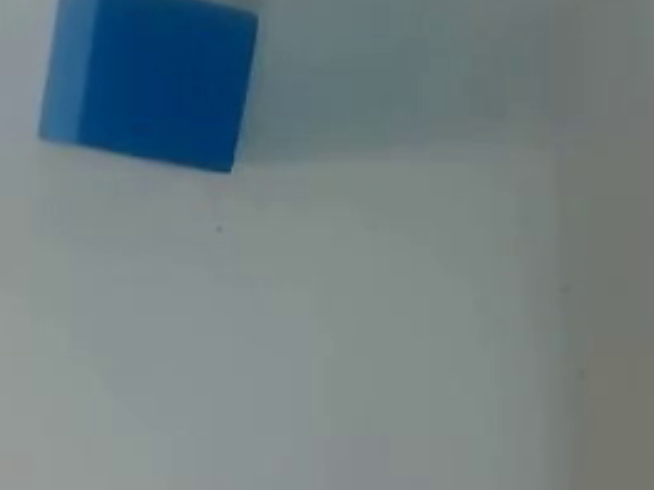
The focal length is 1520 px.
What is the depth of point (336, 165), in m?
0.307
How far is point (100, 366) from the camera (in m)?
0.292
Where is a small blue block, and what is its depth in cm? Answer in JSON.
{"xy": [152, 73], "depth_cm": 26.2}
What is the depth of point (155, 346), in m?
0.296
